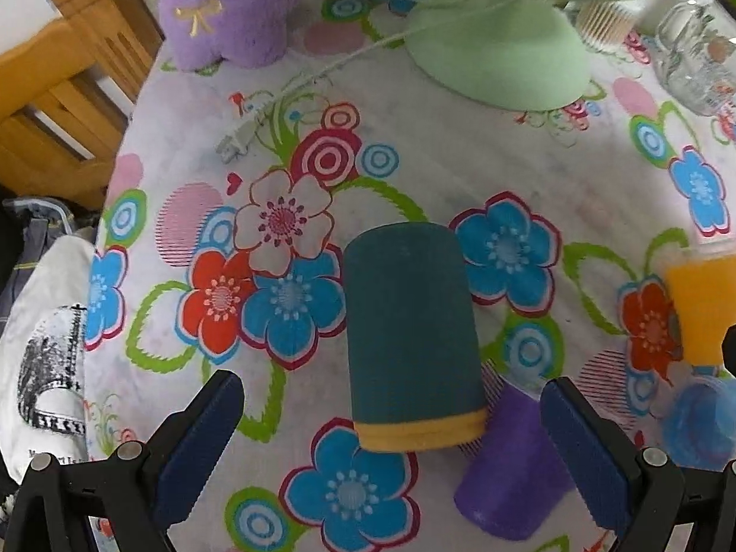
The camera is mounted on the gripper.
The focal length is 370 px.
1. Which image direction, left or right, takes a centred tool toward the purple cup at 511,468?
right
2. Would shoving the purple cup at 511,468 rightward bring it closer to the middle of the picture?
no
